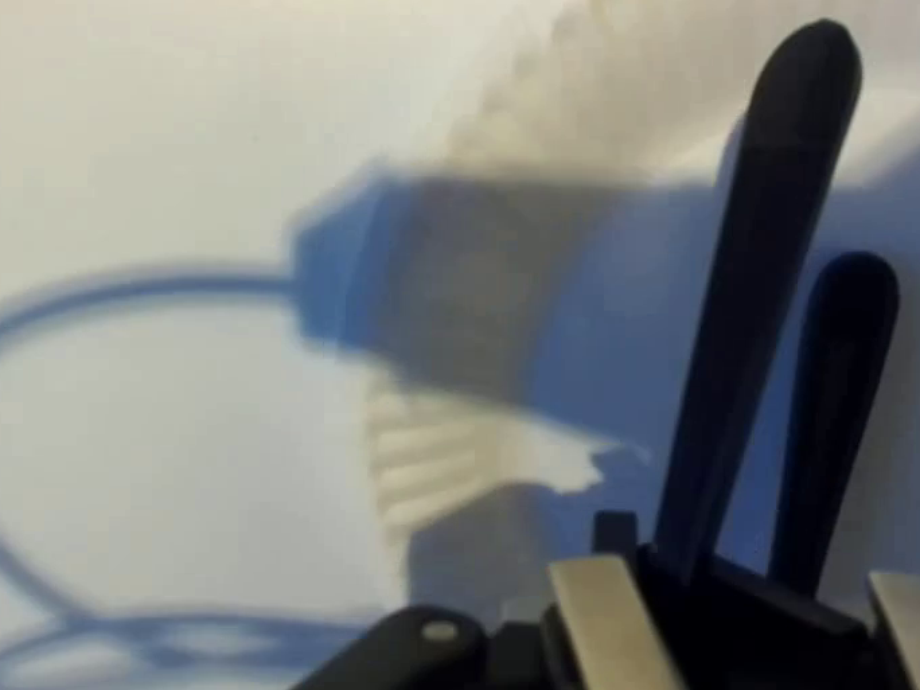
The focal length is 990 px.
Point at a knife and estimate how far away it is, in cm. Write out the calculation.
Position in the image: (844, 369)
Edges: (791, 413), (864, 430)
Size in the image = sqrt((864 - 791)**2 + (430 - 413)**2) = 75 px
Actual size ~ 1.6 cm
Depth = focal length * actual size / size in the image = 990 * 1.6 / 75 = 21.1 cm
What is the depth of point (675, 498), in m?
0.139
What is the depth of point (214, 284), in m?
0.216
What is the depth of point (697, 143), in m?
0.202
